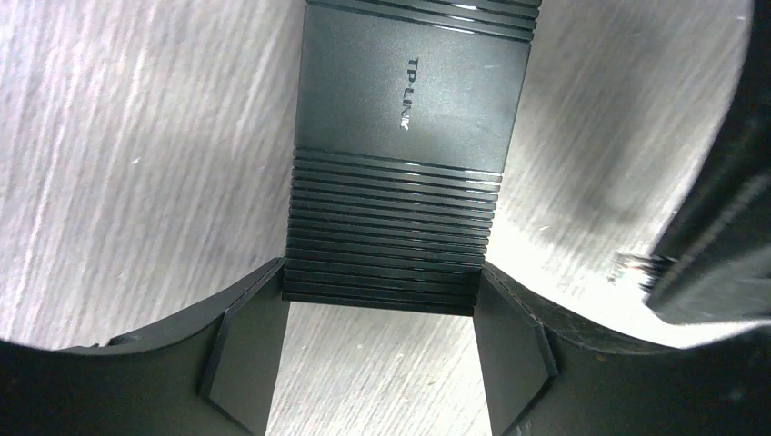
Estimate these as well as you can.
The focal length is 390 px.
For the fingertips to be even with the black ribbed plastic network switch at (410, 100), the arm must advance 0.7 inches.
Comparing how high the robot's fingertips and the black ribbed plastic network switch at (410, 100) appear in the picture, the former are lower.
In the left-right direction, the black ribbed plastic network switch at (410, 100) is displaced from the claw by 0.4 inches to the right.
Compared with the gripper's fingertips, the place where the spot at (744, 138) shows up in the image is higher.
